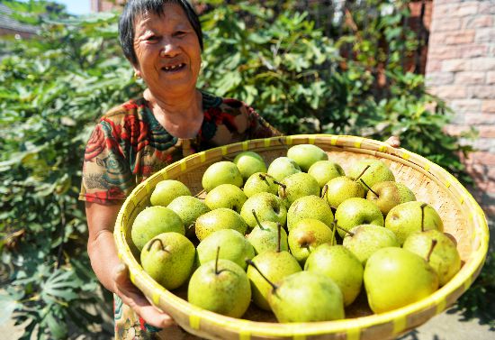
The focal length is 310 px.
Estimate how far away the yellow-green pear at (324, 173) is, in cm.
62.8
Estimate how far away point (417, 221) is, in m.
0.480
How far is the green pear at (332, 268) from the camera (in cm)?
40.1
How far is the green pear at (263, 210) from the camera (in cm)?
54.7
